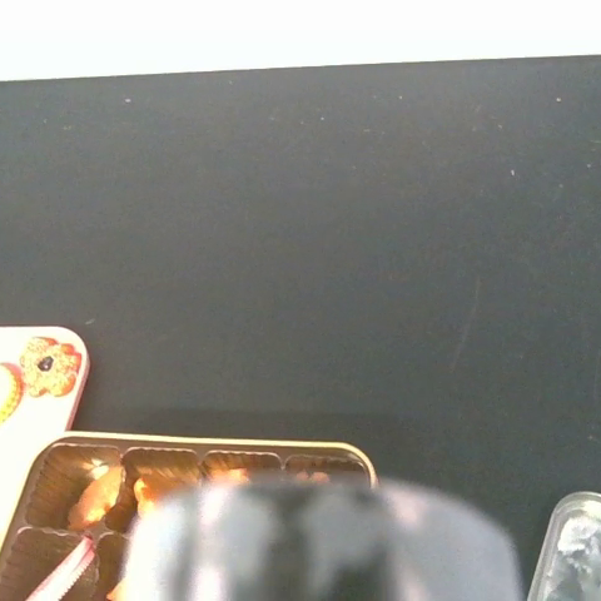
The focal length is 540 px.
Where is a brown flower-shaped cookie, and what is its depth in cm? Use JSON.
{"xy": [48, 357], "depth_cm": 36.6}
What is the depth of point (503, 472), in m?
0.309
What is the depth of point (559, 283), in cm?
37.9
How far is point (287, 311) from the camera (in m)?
0.386
